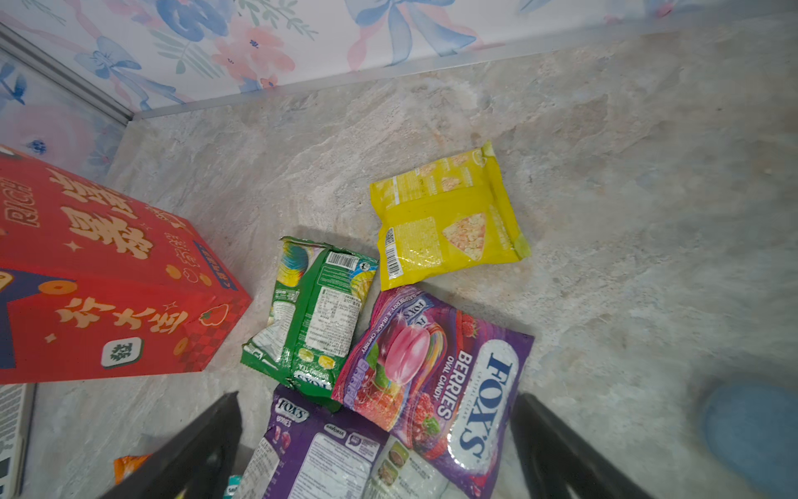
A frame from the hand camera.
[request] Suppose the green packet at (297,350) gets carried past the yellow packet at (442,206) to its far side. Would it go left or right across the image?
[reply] Right.
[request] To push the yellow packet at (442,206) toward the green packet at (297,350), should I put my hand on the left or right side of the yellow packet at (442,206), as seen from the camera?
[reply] Right.
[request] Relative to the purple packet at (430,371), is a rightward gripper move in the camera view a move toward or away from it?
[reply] Toward.
